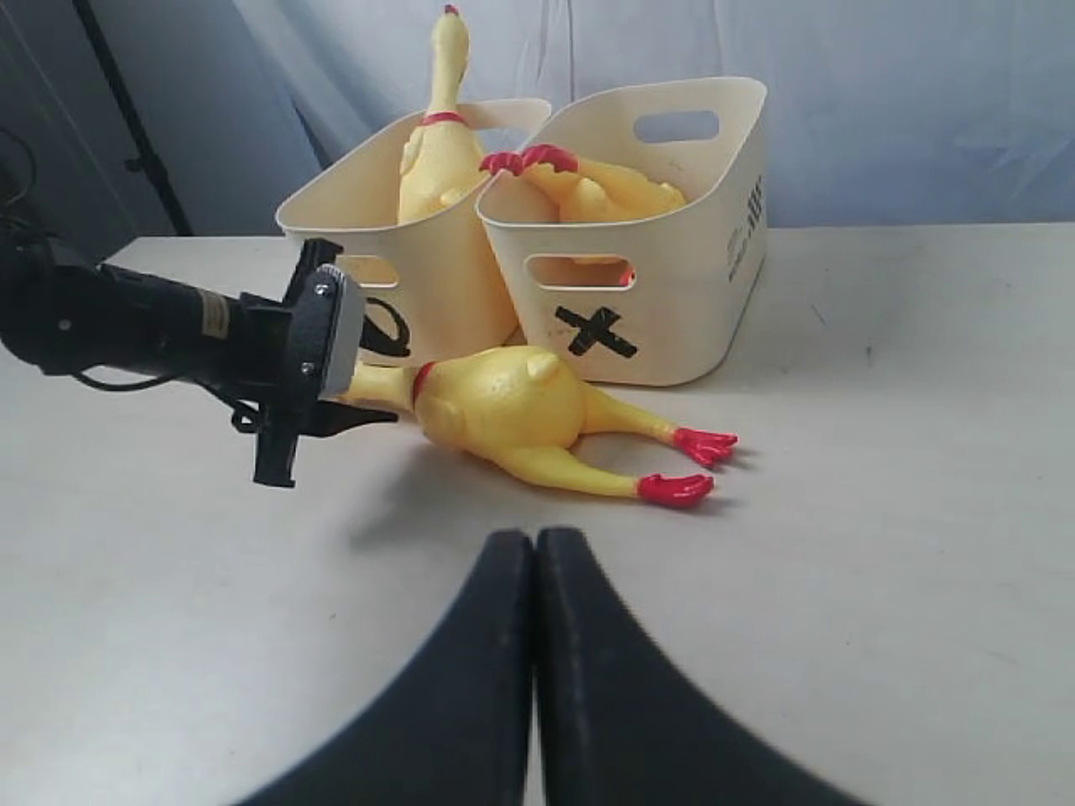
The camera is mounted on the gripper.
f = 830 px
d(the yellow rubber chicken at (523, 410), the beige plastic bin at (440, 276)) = 13.7 cm.
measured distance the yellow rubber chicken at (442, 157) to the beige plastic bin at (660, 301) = 22.3 cm.
